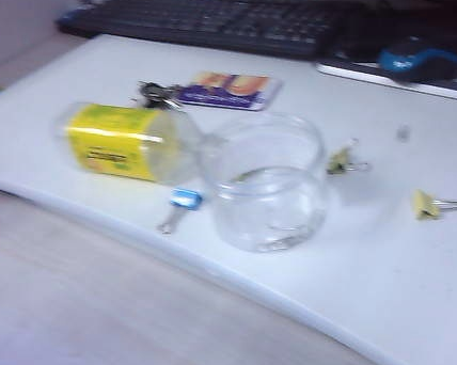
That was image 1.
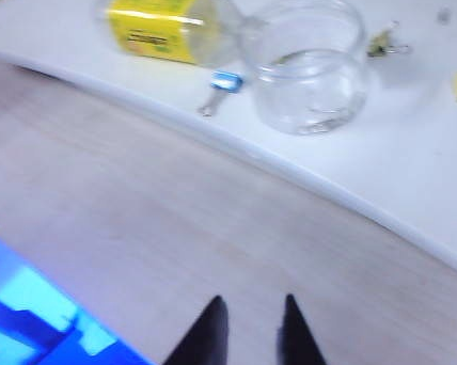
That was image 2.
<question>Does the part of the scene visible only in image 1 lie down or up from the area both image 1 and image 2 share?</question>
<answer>Up.</answer>
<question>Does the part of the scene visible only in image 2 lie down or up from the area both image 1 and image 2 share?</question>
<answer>Down.</answer>
